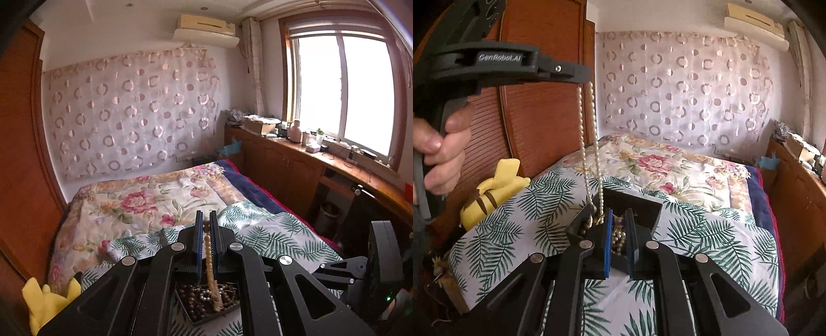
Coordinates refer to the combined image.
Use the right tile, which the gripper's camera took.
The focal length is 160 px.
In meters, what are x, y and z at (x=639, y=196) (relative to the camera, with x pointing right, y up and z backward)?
(0.049, -0.054, -0.385)

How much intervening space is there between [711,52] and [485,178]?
2.37 meters

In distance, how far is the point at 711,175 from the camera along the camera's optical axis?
0.97 meters

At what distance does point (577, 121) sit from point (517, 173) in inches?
25.70

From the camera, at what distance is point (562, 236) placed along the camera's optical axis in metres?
0.28

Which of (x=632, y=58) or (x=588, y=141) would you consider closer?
(x=588, y=141)

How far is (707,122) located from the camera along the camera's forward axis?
5.399 feet

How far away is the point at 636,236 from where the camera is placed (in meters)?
0.09

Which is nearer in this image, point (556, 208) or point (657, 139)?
point (556, 208)

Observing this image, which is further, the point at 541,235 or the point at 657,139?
the point at 657,139

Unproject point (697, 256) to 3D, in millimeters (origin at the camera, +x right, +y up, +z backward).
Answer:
(40, -42, -66)

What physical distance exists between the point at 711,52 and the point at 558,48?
1.62 m

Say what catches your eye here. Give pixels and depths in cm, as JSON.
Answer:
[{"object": "leaf-print cloth", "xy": [710, 233], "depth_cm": 27.3}, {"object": "floral quilt", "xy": [661, 165], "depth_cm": 108.6}, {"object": "wooden wardrobe", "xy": [537, 116], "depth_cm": 88.6}, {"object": "yellow plush toy", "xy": [495, 186], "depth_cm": 52.5}, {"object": "circle-patterned curtain", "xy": [684, 85], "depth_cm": 156.5}, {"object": "black tray", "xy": [646, 207], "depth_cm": 29.0}]

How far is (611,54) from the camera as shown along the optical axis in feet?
5.68

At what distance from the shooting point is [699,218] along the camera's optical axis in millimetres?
309

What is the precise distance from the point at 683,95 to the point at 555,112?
1.47 meters

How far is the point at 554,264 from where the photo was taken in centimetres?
6.8

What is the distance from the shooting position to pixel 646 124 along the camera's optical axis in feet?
6.69
